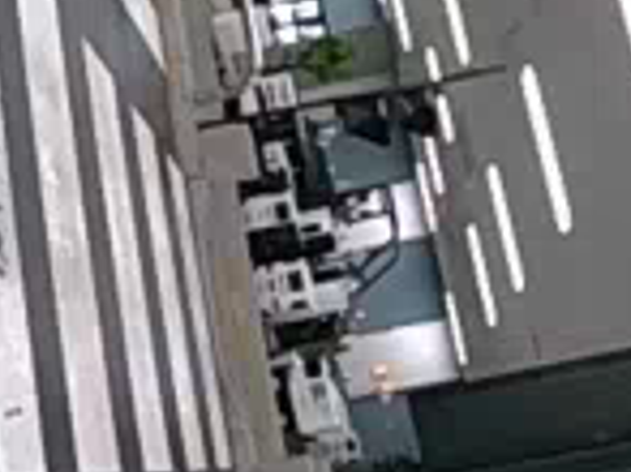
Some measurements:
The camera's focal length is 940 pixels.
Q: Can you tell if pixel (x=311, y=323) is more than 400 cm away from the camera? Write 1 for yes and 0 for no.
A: 1
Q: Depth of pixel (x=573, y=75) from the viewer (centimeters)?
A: 610
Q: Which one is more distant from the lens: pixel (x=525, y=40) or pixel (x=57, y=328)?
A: pixel (x=525, y=40)
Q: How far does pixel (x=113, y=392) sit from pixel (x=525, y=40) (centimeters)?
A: 431
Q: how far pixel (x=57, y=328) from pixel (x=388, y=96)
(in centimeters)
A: 433
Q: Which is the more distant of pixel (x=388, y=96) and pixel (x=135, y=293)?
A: pixel (x=388, y=96)
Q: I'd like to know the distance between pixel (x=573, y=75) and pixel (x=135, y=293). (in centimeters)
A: 315
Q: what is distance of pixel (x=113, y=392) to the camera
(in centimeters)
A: 397
